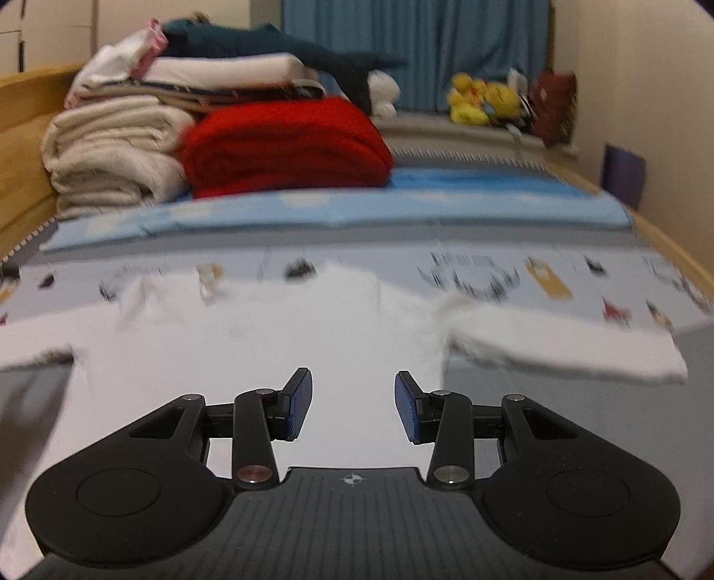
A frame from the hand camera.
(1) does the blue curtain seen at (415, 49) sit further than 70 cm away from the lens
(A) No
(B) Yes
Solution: B
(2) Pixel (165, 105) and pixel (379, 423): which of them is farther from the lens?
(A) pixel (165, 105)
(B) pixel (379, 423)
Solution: A
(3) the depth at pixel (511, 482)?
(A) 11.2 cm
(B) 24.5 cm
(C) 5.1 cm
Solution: C
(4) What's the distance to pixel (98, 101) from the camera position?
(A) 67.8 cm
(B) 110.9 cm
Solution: A
